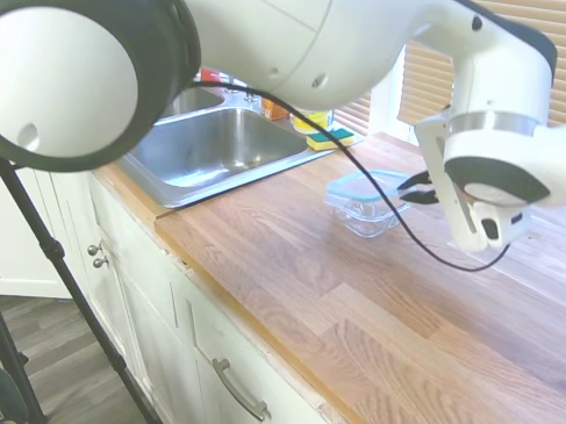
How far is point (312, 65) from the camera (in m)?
0.294
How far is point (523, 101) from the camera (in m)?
0.433
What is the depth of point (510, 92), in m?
0.433
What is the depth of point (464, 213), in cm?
61.8
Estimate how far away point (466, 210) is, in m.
0.616
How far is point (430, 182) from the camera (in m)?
0.668
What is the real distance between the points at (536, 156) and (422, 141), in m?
0.224
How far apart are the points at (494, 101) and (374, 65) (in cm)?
17.8
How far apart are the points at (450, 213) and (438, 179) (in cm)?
5.0
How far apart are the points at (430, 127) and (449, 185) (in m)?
0.083
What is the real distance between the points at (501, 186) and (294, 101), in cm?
23.4
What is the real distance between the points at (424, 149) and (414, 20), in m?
0.311
